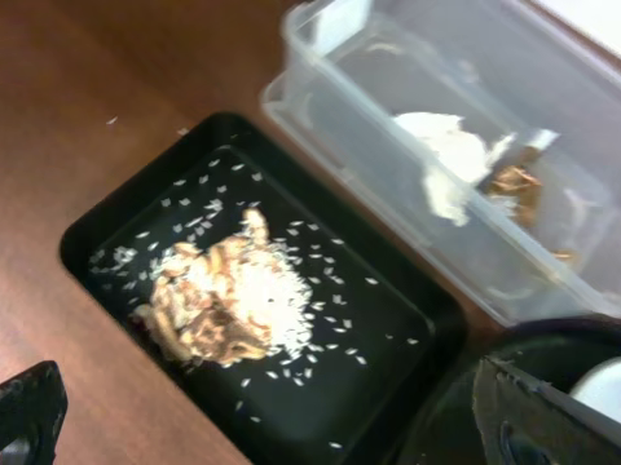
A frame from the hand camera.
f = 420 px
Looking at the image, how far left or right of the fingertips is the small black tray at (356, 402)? Right by 66 mm.
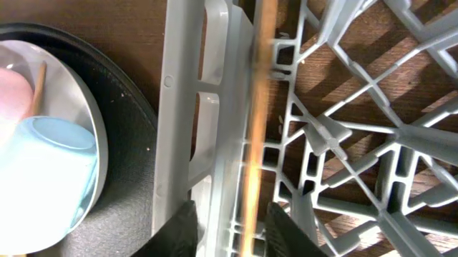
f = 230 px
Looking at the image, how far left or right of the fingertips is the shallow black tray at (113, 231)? Left by 110 mm.
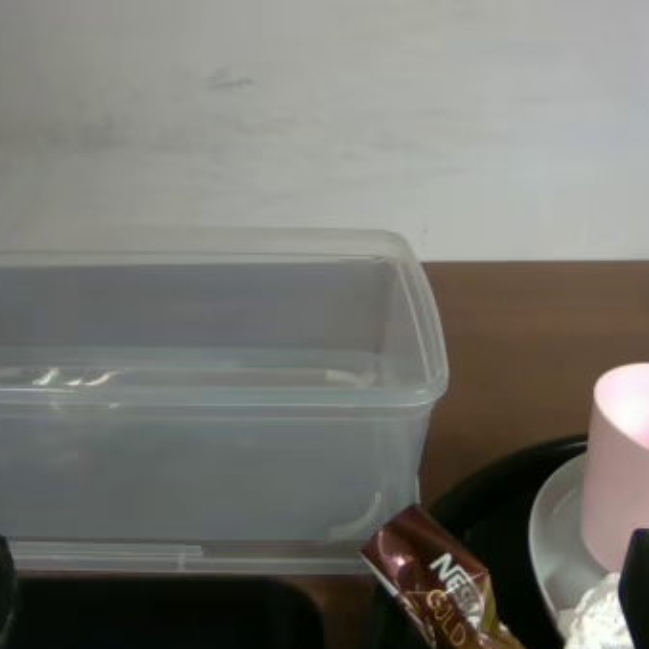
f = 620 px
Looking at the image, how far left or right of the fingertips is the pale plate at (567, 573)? Right by 116 mm.
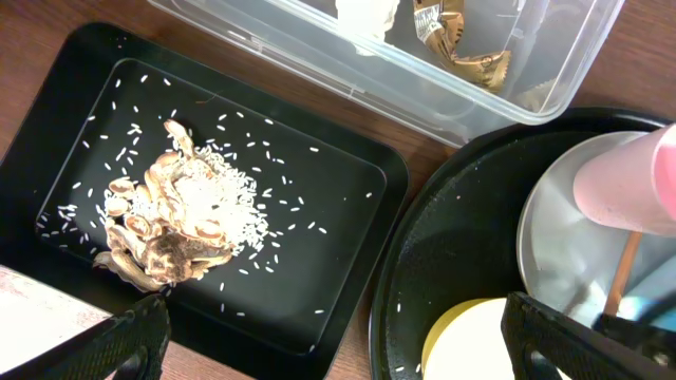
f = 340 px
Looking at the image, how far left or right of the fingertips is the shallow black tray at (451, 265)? Right by 94 mm.
